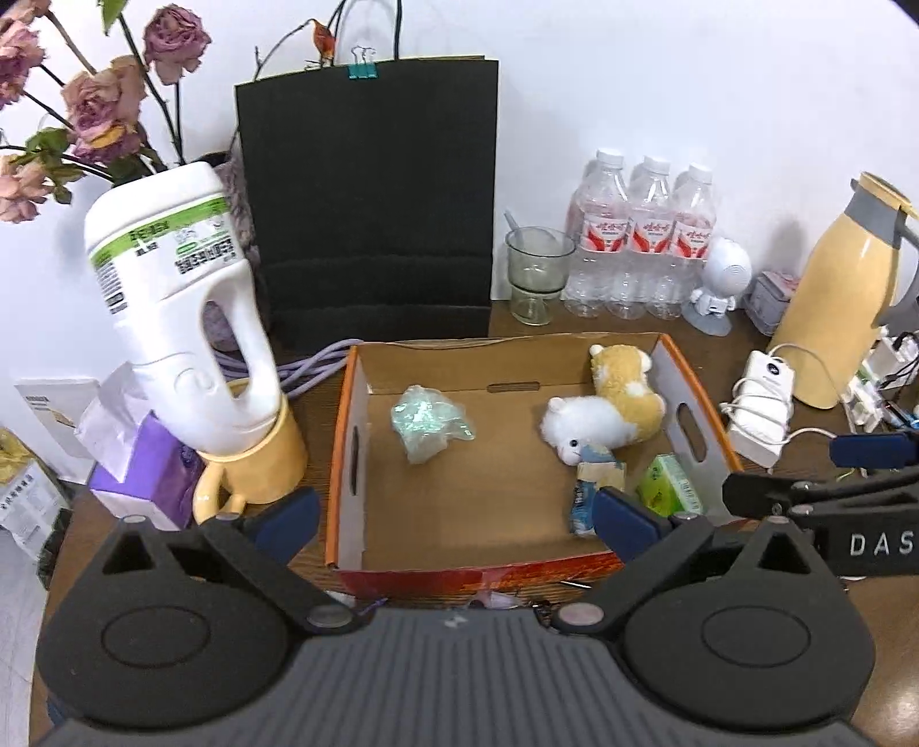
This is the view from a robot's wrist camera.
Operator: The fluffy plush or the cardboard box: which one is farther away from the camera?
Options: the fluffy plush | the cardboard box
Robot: the fluffy plush
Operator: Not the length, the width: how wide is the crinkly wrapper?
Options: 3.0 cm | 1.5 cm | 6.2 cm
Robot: 6.2 cm
